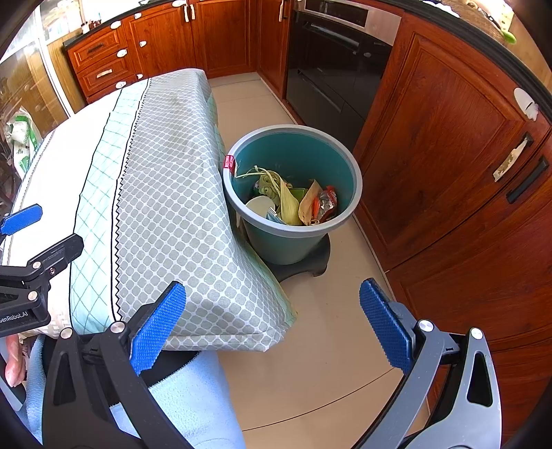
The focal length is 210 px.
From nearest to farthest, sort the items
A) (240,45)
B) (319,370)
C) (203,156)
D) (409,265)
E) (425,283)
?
(203,156), (425,283), (409,265), (319,370), (240,45)

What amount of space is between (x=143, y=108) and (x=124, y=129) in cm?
7.1

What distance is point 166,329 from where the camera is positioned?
0.083m

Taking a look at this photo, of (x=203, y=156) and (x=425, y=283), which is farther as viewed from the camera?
(x=425, y=283)

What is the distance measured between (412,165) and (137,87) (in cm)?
73.2

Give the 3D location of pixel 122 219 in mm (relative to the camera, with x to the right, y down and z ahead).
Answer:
(-193, -4, 222)

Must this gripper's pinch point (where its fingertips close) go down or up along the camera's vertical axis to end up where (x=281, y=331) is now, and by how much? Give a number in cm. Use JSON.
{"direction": "down", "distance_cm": 9.0}

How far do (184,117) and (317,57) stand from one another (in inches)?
23.13

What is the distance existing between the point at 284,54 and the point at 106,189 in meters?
0.989

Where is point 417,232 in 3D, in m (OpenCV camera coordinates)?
(0.366, 0.024, 0.445)

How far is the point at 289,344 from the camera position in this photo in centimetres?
60.0

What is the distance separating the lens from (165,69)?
985 mm

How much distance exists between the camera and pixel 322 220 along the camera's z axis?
38.9 centimetres

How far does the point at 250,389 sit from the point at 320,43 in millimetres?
1180

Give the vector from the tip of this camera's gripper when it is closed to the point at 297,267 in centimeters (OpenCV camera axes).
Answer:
(6.9, 8.8, 45.2)

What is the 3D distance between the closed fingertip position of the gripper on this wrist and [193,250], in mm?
116

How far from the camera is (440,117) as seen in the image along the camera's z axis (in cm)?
28.3

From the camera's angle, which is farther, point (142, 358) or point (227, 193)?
point (227, 193)

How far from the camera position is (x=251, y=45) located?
3.426ft

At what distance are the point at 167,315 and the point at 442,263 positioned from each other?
540mm

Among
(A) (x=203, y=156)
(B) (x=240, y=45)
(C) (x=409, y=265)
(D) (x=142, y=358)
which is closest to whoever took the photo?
(D) (x=142, y=358)

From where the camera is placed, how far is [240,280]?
210mm

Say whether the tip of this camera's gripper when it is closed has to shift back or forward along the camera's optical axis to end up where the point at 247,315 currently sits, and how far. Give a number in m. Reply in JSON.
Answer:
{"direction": "forward", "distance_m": 0.066}

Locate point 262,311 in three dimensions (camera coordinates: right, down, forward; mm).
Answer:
(-11, 95, 212)

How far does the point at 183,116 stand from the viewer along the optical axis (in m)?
0.314

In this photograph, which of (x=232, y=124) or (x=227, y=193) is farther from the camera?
(x=232, y=124)

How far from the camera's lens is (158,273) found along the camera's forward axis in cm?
19.6
